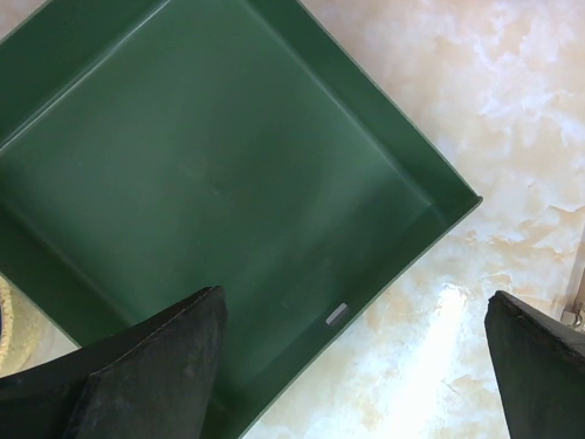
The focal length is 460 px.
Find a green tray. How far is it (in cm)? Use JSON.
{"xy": [176, 137], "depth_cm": 25.9}
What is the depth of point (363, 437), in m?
0.284
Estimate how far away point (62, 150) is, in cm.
25.0
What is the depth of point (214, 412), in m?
0.260
